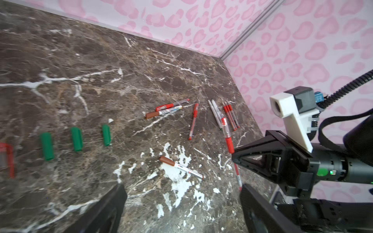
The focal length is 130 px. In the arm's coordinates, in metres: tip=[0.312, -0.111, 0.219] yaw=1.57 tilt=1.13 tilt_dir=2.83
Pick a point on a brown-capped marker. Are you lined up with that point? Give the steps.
Brown-capped marker: at (181, 167)
Spot straight below the gripper: (117, 200)
Error right in the image: about 0.134 m
Error up in the image: about 0.069 m
Image right, in the arm's axes = (cos(yaw), sin(yaw)) = (cos(1.57), sin(1.57)) = (0.001, 1.000)
Image up, in the arm's axes = (-sin(yaw), cos(yaw)) = (-1.000, 0.001)
Move = error right * image right + error up * image up = 0.134 * (0.001, 1.000) + 0.069 * (-1.000, 0.001) = (-0.069, 0.134) m
Target = tip + move = (0.312, -0.111) + (-0.069, 0.134) = (0.243, 0.023) m
Distance to move = sqrt((-0.069)^2 + 0.134^2) = 0.151 m
Lined up (within 0.02 m)? 0.151 >= 0.02, so no
